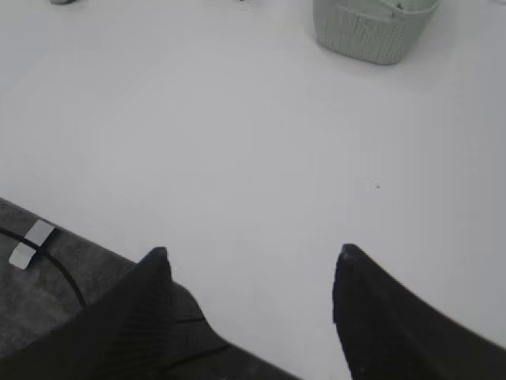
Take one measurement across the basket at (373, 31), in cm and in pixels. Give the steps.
Actual span ≈ 12.6 cm
Opposite edges: (316, 32), (421, 32)
Span in the image = 421 − 316 = 105 px
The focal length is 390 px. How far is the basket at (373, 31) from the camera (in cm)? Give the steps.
Depth = focal length × actual span / span in the image = 390 × 12.6 / 105 = 46.8 cm
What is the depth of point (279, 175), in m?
0.424
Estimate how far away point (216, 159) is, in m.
0.434
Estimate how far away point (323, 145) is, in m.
0.445
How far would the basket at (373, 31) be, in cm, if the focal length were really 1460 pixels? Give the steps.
Depth = focal length × actual span / span in the image = 1460 × 12.6 / 105 = 175.2 cm
